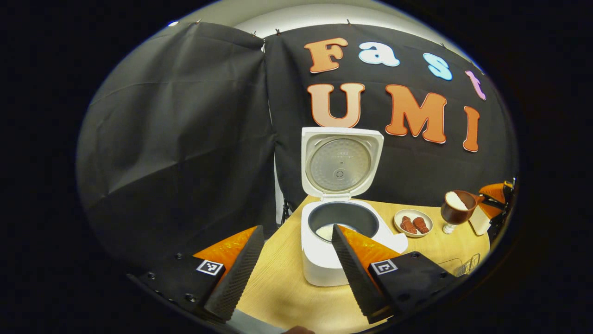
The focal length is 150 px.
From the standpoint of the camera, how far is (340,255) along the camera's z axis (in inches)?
4.15

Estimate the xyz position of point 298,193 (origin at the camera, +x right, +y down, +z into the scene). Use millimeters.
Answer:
(20, 206, 1135)

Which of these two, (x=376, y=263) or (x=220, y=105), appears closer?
(x=376, y=263)

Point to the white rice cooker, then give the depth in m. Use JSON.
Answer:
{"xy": [324, 260], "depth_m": 0.221}

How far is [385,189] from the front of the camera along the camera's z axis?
0.693 m

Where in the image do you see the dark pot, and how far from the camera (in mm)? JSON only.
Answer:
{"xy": [343, 218], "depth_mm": 475}

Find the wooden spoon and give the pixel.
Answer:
(457, 206)

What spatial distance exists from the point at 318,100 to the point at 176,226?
1035 millimetres

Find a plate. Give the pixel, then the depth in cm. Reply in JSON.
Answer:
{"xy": [413, 215], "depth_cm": 50.6}

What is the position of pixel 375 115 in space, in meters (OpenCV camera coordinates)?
(0.405, -0.311, 0.629)

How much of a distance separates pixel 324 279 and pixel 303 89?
103.2 centimetres

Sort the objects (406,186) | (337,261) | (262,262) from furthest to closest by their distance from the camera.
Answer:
(406,186), (262,262), (337,261)

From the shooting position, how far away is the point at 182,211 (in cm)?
46.5

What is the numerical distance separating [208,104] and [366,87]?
782 millimetres

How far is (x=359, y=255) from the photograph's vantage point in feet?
0.272

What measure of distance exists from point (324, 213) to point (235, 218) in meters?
0.577

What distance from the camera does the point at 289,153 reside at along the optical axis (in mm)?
1023

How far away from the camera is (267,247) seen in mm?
463

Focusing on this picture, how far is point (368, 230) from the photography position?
375 millimetres

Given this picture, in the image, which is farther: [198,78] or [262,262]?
[198,78]

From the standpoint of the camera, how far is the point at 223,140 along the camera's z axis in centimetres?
65.1
